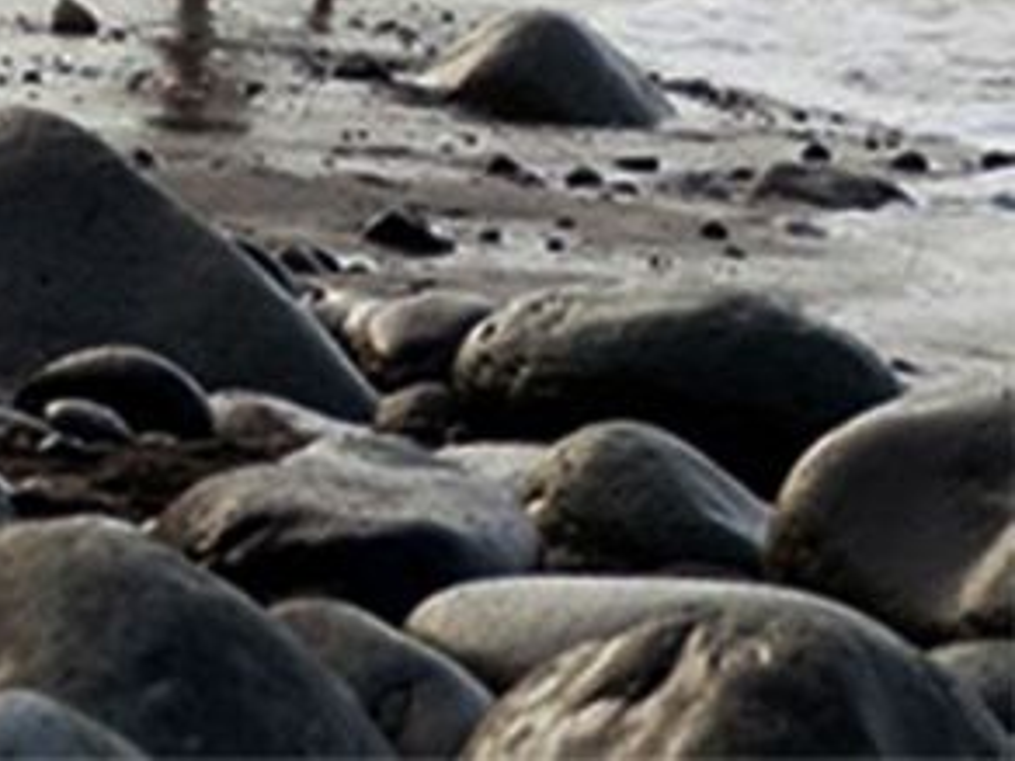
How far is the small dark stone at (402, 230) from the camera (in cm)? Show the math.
Edges: (367, 220), (455, 249)
True size ≈ 13.4 cm
Apparent size = √((455 - 367)² + (249 - 220)²) = 93 px
Focal length ≈ 11060 px
Depth = focal length × true size / apparent size = 11060 × 13.4 / 93 = 1593.6 cm
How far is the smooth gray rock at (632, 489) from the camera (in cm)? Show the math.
Edges: (525, 497), (769, 505)
True size ≈ 26.7 cm
Apparent size = √((769 - 525)² + (505 - 497)²) = 244 px
Depth = focal length × true size / apparent size = 11060 × 26.7 / 244 = 1210.3 cm
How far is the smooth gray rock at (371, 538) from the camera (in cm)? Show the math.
Edges: (165, 509), (537, 567)
True size ≈ 38.8 cm
Apparent size = √((537 - 165)² + (567 - 509)²) = 376 px
Depth = focal length × true size / apparent size = 11060 × 38.8 / 376 = 1141.3 cm
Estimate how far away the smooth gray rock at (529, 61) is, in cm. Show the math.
Edges: (417, 88), (672, 110)
True size ≈ 41.0 cm
Apparent size = √((672 - 417)² + (110 - 88)²) = 256 px
Depth = focal length × true size / apparent size = 11060 × 41.0 / 256 = 1771.3 cm
